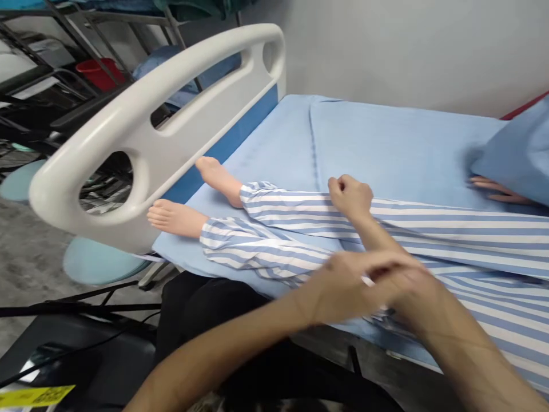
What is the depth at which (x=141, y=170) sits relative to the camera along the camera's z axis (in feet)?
1.064

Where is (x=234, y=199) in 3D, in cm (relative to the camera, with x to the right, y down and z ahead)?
(-9.3, -2.0, 40.2)

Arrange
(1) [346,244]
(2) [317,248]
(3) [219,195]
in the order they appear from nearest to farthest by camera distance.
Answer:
(2) [317,248], (1) [346,244], (3) [219,195]

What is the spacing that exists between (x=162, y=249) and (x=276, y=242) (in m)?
0.282

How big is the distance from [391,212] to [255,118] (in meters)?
0.567

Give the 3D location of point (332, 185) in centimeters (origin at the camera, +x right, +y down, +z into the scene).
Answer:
(11.1, -5.1, 35.2)

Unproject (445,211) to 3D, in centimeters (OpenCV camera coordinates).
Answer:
(33.2, 1.5, 36.4)

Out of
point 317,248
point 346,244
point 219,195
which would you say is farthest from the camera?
point 219,195

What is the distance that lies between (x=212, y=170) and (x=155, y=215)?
14.7cm

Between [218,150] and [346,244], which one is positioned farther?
[218,150]

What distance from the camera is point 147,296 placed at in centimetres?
80.9

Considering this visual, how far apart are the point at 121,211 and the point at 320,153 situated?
0.532 meters

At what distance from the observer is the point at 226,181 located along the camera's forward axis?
375 mm

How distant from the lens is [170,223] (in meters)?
0.306

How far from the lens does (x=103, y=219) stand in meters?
0.305

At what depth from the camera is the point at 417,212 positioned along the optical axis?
14.36 inches

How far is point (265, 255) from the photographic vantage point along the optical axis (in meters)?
0.323

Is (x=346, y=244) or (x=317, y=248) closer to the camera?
(x=317, y=248)

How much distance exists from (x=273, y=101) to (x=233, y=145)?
32.5cm

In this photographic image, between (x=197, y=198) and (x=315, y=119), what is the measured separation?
20.98 inches

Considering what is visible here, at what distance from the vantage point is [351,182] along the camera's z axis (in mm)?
338

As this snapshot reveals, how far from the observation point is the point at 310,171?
20.23 inches
